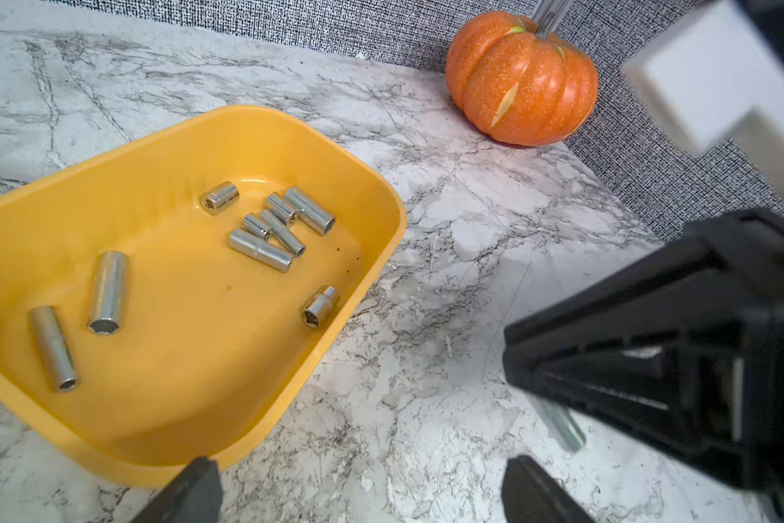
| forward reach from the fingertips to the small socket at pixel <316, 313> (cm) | 14 |
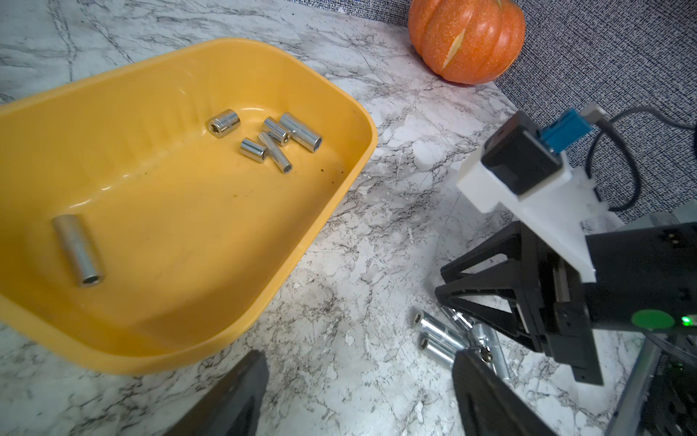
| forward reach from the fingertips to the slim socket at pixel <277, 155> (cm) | 17 |
